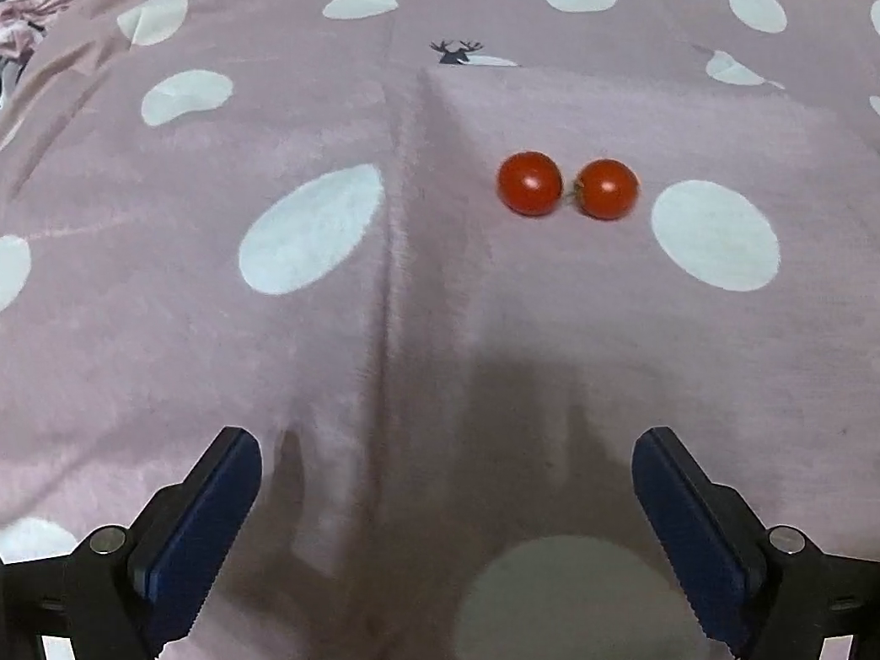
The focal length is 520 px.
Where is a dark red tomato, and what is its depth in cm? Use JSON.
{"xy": [530, 179], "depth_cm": 22.1}
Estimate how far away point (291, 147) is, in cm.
24.7
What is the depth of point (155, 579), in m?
0.061
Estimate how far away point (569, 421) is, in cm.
16.6
